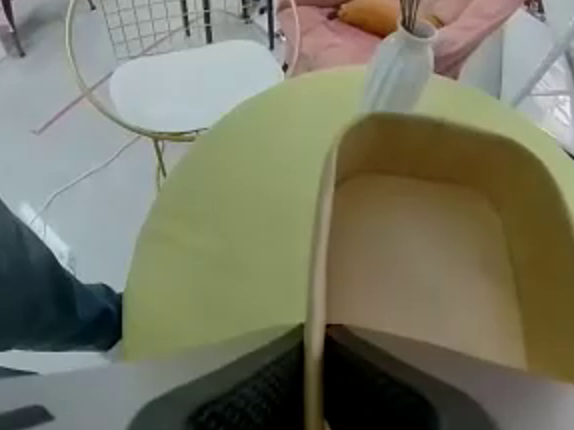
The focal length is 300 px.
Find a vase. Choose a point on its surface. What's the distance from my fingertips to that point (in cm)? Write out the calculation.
Where the fingertips would meet: pixel (304, 322), depth ≈ 10.7 cm
Vase: pixel (401, 65), depth ≈ 24.7 cm
Forward = object depth - fingertip depth = 24.7 - 10.7 = 14.0 cm
Right of the fingertips ≈ 7.3 cm
Down from the fingertips ≈ -15.2 cm
Total distance = √(forward² + right² + down²) = √(14.0² + 7.3² + (-15.2)²) = 21.9 cm
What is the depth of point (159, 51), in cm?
141.9
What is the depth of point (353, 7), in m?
0.993
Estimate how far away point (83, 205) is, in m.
0.899
